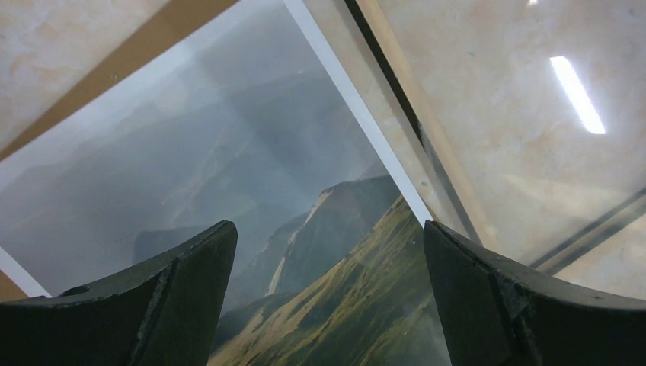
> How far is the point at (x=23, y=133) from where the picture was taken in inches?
9.4in.
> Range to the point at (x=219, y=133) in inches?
10.1in.
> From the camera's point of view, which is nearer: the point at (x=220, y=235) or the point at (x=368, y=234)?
The point at (x=220, y=235).
